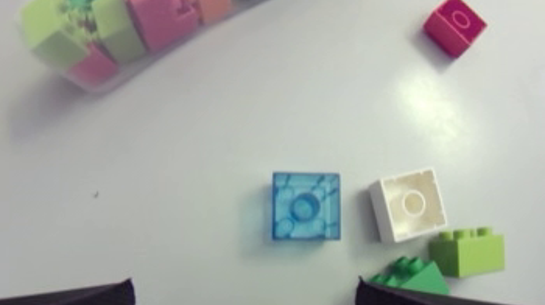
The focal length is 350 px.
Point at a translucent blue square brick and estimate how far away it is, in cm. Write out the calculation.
Position in the image: (307, 206)
Endpoints: (271, 206), (338, 206)
Span in pixels = 338 − 271 = 67 px
True span ≈ 3.1 cm
Depth = focal length × true span ÷ span in pixels = 350 × 3.1 ÷ 67 = 16.2 cm
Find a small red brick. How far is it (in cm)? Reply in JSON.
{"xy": [457, 24], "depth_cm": 17.2}
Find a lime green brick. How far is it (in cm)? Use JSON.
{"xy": [469, 251], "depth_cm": 14.5}
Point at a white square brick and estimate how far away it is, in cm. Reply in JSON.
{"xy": [407, 204], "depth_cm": 16.0}
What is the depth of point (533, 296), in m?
0.169
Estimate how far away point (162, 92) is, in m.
0.193
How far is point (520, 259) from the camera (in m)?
0.172
